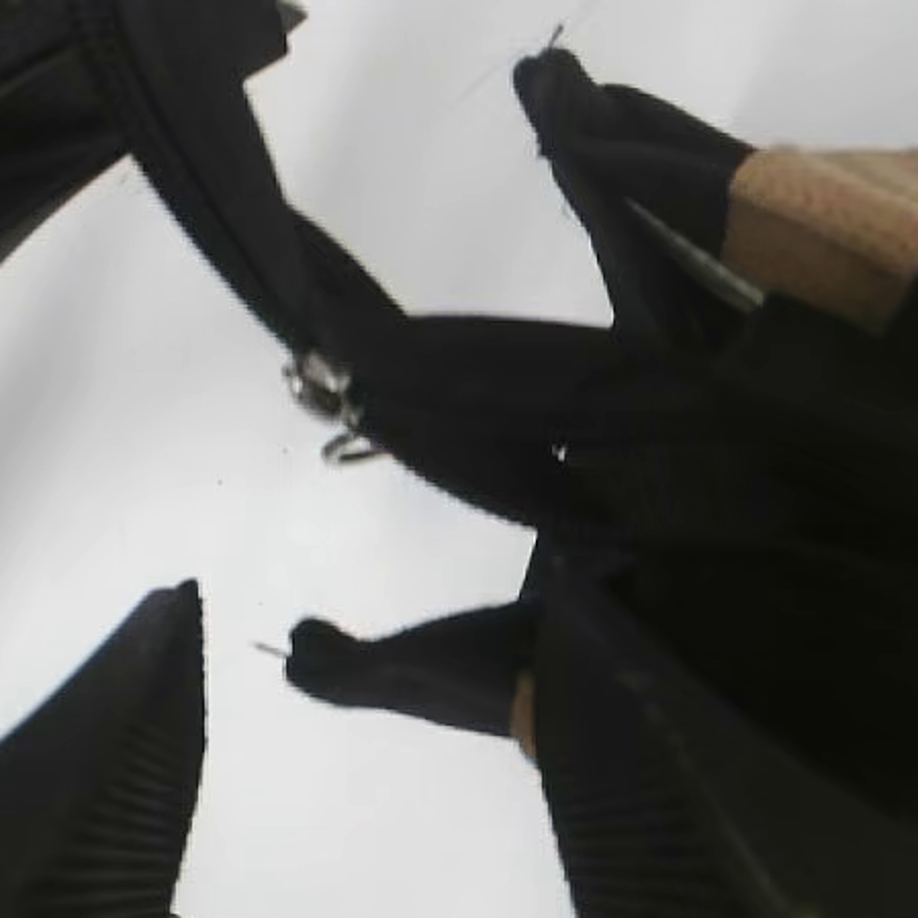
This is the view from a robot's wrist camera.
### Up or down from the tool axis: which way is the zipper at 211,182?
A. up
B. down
A

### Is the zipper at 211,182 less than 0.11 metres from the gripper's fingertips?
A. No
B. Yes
B

